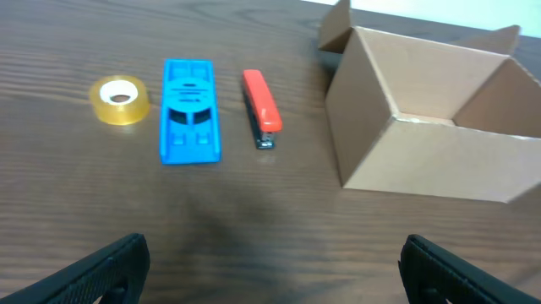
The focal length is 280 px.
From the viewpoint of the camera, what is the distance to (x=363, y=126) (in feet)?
0.78

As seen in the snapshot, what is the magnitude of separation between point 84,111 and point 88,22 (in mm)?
179

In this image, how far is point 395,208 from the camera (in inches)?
10.42

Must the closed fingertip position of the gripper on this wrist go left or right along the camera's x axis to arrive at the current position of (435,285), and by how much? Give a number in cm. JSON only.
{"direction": "right", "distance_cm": 4.7}

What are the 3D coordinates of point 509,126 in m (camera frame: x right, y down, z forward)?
(0.255, -0.028, 0.293)

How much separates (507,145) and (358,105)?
0.391ft

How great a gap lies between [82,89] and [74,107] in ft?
0.10

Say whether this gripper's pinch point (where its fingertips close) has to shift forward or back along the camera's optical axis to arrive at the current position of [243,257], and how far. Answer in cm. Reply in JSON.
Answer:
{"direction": "forward", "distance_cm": 11.4}

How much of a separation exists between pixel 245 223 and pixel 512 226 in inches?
10.74

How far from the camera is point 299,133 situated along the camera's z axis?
306 mm

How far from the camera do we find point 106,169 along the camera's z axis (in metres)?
0.23

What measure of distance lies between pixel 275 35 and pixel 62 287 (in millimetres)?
441

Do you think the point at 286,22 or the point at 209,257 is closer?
the point at 209,257

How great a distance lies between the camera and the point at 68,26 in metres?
0.35

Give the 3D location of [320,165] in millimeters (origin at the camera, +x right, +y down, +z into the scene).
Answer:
(49, 14, 282)

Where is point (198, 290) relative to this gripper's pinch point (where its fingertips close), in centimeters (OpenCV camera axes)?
(-5.1, 6.2, 9.4)

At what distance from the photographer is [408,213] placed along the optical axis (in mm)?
264

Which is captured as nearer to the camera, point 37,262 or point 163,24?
point 37,262

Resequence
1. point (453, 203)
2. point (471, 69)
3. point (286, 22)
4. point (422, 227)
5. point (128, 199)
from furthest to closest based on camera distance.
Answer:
1. point (286, 22)
2. point (471, 69)
3. point (453, 203)
4. point (422, 227)
5. point (128, 199)

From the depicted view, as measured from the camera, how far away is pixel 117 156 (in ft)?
0.80

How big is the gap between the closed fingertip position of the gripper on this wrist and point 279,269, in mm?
126

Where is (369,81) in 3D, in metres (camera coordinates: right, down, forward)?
(0.083, -0.060, 0.233)

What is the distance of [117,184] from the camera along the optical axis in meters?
0.23

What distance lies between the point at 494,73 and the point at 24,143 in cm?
49.0

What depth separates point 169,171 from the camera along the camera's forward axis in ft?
0.81

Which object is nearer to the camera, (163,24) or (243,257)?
(243,257)

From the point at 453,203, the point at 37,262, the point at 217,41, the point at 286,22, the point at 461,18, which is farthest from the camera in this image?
the point at 461,18
